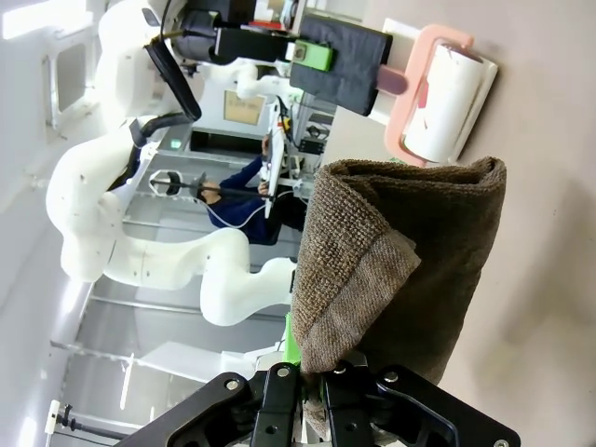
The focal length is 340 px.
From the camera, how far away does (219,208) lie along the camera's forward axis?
8.540 feet

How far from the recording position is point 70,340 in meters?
2.636

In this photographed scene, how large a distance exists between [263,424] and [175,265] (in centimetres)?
69.7

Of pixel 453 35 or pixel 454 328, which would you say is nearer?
pixel 454 328

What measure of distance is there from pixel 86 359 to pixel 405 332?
11.306 feet

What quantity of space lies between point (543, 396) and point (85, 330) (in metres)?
3.606

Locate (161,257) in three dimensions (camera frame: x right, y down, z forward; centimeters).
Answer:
(-30.4, 6.1, 71.8)

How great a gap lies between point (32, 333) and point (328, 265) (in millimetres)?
2917

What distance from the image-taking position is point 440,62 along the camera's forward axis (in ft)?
0.809

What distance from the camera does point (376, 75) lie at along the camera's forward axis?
0.283m

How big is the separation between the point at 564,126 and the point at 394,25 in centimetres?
18.1

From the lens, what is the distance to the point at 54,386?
2.252 meters

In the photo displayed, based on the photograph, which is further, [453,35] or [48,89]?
[48,89]

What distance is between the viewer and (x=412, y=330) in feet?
0.437

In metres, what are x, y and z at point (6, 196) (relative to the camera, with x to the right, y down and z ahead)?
(-1.919, -0.218, 1.634)

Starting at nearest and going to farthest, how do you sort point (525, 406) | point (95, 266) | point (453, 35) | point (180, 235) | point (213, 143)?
1. point (525, 406)
2. point (453, 35)
3. point (95, 266)
4. point (180, 235)
5. point (213, 143)

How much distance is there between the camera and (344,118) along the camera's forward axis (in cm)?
68.4

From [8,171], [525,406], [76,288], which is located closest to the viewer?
[525,406]

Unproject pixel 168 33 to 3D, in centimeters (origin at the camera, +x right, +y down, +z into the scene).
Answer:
(-14.3, -21.6, 31.3)

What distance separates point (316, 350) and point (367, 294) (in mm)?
26

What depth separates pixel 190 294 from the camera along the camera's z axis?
11.719ft

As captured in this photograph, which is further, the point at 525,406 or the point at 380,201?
the point at 525,406

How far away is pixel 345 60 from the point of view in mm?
291
